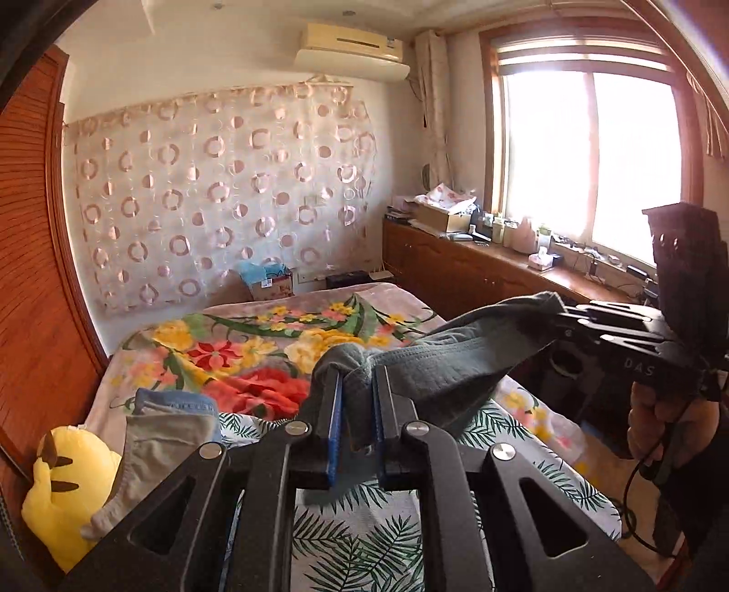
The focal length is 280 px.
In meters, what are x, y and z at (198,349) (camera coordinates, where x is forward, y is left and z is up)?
(1.015, 0.651, -0.175)

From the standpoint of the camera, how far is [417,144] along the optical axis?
2066 millimetres

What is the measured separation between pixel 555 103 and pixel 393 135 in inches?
50.82

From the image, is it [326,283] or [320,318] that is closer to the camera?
[320,318]

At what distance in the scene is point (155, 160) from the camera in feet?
4.213

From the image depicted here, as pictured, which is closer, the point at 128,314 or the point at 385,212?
the point at 128,314

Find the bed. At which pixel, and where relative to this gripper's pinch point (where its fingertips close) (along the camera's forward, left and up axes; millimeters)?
(409,537), offset (132, -65, -256)

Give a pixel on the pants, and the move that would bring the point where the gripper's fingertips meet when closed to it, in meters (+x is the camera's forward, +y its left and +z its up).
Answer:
[455,359], offset (0.026, -0.058, 0.004)

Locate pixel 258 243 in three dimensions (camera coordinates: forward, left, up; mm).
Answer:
(1861, 698, 440)

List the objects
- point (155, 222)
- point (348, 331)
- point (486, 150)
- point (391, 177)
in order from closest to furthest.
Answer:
point (348, 331)
point (155, 222)
point (486, 150)
point (391, 177)

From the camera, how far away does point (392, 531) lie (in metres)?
0.274

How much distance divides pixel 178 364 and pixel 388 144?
2.058 m

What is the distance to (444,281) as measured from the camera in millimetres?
1783

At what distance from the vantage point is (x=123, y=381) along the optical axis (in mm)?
744

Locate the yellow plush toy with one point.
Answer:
(68, 487)

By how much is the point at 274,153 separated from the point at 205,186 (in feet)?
1.693

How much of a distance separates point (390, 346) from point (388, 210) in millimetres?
1457

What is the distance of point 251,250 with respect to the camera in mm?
1861

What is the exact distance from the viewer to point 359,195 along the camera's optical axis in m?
2.028

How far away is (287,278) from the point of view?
1.858 m
